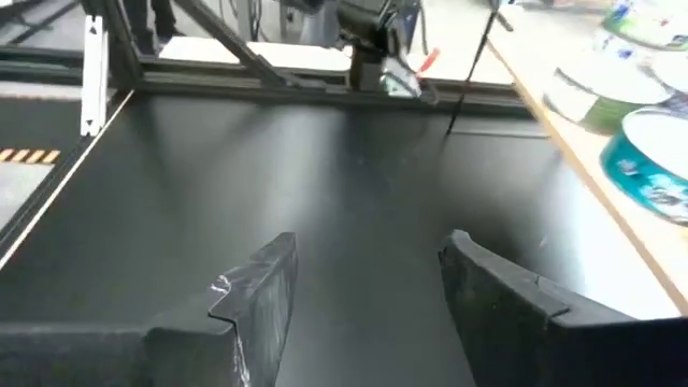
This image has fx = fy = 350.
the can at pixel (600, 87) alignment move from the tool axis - 19.4 centimeters to the right and 3.6 centimeters up
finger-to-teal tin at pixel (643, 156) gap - 21.6 centimeters
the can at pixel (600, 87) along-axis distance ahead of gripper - 19.1 centimeters
